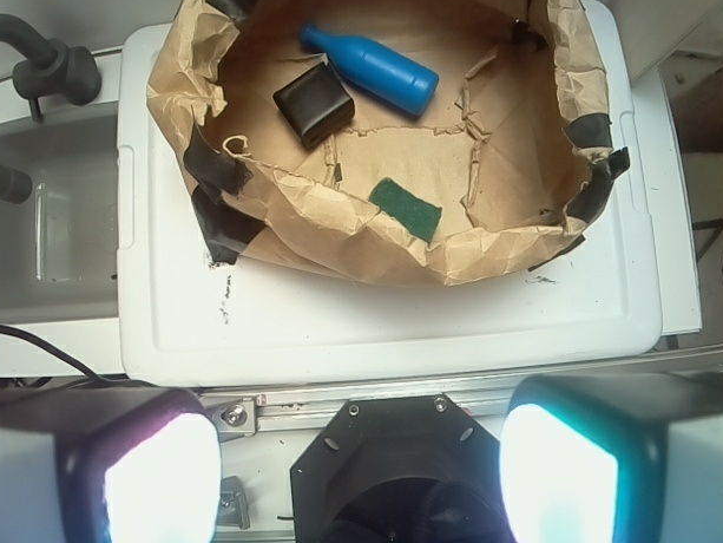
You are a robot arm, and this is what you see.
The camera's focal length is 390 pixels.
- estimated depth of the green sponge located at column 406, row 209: 11 inches
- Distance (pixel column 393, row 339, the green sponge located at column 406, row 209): 4 inches
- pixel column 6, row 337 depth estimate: 11 inches
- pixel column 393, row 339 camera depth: 11 inches
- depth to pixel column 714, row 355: 12 inches
